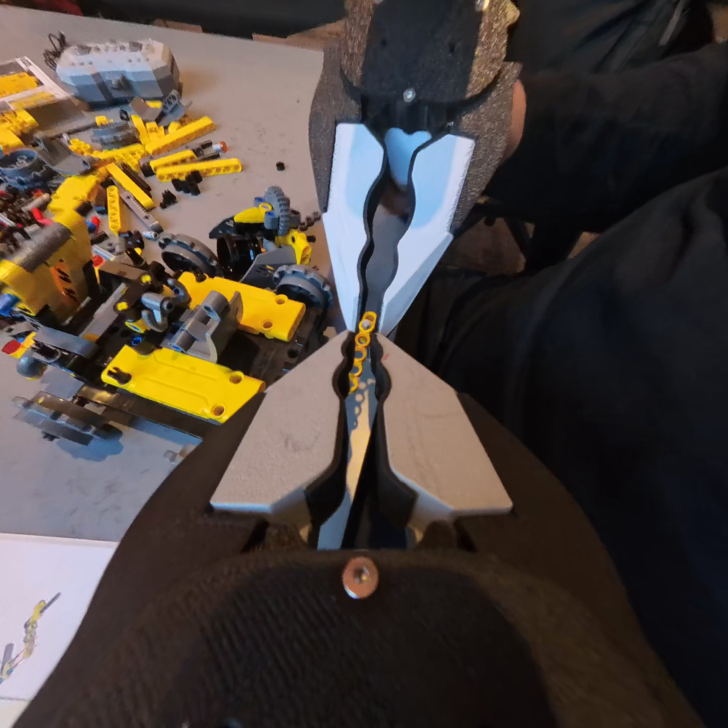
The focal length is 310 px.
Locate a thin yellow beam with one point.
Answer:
[361,352]

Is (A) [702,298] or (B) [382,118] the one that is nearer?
(A) [702,298]

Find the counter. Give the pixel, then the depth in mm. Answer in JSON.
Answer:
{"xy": [243, 94], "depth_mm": 344}

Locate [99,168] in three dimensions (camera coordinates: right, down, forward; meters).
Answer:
(-0.232, -0.171, 0.267)

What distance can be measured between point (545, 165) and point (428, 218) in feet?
0.598

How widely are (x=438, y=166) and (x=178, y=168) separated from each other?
24.7 cm

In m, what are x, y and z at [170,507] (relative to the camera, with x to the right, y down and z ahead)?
(-0.040, 0.030, 0.064)

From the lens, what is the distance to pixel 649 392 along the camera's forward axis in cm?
12.0

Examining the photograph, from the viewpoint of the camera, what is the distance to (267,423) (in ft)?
0.277

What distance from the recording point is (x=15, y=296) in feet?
0.416

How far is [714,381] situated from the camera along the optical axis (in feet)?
0.350

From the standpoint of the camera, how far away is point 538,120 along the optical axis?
22.5cm

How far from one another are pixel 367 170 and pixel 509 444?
136 mm

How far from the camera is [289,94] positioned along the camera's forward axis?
345 mm

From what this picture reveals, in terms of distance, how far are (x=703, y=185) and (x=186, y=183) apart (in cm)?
35.5

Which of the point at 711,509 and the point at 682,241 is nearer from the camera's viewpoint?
the point at 711,509

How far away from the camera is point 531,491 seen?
67mm

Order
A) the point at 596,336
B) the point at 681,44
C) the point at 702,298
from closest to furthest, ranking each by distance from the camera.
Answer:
the point at 702,298, the point at 596,336, the point at 681,44

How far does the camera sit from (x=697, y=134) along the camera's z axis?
0.225 metres
